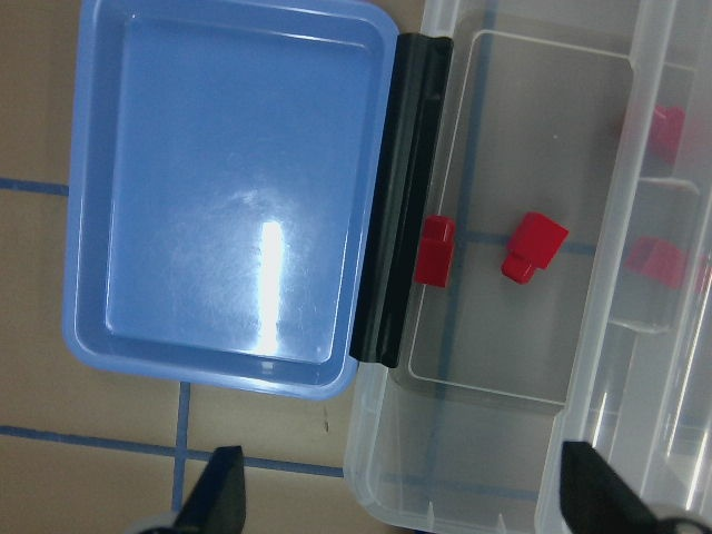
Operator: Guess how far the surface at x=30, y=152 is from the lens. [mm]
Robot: Close to 464 millimeters.
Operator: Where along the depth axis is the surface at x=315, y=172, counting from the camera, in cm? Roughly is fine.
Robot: 46 centimeters, roughly.
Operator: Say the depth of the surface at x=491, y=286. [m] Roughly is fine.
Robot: About 0.46 meters.
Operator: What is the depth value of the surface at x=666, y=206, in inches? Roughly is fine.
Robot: 18 inches or so.
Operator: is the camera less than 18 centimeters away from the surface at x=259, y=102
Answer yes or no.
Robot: No
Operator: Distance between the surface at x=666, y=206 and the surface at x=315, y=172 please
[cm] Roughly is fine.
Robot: Looks like 31 centimeters.
